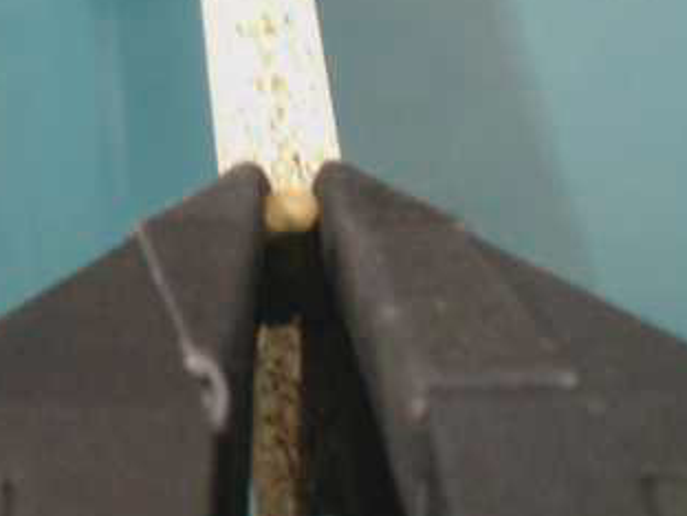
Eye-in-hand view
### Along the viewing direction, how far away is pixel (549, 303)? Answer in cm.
~10.2 cm

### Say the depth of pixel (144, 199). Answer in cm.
~19.8 cm

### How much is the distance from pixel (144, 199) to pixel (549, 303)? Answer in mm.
~105 mm

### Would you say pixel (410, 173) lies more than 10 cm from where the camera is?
yep

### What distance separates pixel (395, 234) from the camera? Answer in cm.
~11.2 cm

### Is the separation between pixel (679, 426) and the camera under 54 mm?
nope

